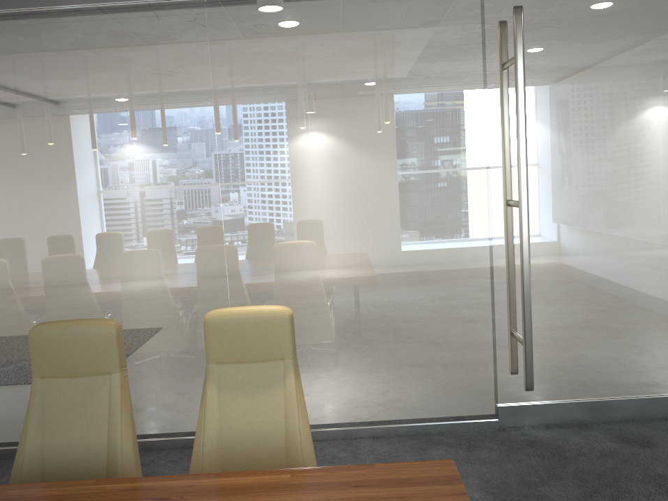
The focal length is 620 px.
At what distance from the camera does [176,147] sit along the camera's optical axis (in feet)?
14.9

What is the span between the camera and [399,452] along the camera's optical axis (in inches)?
177

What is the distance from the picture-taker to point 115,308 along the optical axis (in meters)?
4.67

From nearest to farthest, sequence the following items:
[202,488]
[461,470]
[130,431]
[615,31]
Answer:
[202,488], [130,431], [461,470], [615,31]

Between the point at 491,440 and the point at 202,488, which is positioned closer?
the point at 202,488

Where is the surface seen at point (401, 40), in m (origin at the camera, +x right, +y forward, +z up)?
(0.48, 4.44, 1.52)

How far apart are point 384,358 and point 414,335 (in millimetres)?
288

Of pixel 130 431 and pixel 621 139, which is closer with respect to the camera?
pixel 130 431

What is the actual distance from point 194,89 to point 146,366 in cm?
212

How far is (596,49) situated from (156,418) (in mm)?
4298

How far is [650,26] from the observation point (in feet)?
14.6

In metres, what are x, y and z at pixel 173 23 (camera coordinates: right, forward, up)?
(-1.16, 4.43, 1.64)

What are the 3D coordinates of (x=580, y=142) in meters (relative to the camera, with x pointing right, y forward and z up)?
(1.82, 4.55, 0.80)

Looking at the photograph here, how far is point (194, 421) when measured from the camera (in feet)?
15.6

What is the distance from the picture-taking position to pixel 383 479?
7.36 ft

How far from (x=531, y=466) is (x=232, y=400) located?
7.54 feet

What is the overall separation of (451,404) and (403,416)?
0.39m

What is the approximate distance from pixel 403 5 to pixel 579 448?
3.39m

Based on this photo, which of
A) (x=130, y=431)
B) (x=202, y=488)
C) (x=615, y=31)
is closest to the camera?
(x=202, y=488)

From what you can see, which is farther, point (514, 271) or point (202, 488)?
point (514, 271)

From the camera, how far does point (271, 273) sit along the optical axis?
15.2ft

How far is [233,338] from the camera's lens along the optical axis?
116 inches

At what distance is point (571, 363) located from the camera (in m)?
4.73
